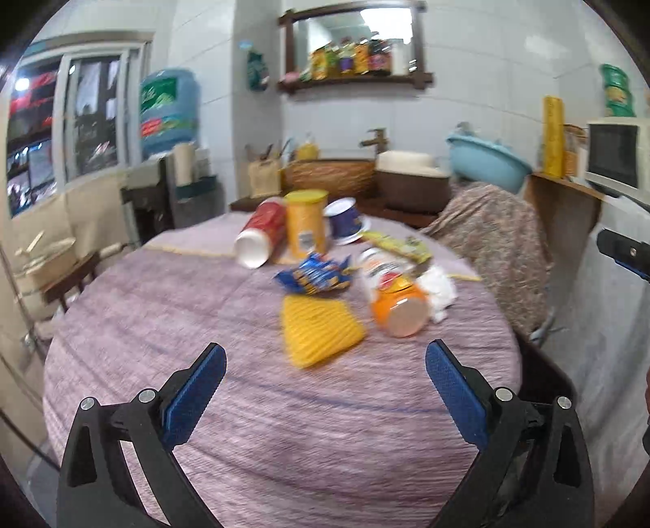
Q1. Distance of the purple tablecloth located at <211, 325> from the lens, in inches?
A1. about 11.0 inches

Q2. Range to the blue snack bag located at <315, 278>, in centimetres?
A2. about 30.0 centimetres

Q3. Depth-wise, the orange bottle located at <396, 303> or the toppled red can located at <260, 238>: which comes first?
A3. the orange bottle

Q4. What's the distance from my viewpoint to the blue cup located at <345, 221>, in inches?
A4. about 18.3 inches

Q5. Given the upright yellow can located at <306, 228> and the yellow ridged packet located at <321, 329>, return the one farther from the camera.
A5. the upright yellow can

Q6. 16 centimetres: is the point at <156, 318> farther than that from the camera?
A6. yes

